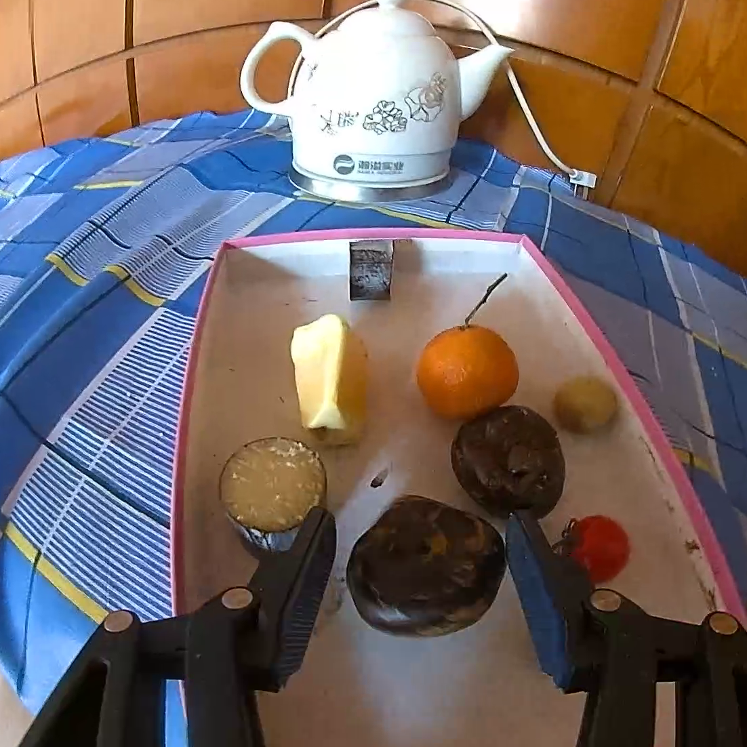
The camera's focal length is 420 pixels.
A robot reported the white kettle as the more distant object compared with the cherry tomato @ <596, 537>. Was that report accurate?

Yes.

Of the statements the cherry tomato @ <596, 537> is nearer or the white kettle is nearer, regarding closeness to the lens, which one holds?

The cherry tomato is nearer.

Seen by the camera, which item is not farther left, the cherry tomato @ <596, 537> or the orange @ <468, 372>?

The cherry tomato.

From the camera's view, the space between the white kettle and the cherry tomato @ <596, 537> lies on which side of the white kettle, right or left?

Right.

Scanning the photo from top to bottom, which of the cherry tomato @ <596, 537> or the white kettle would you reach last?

The cherry tomato.

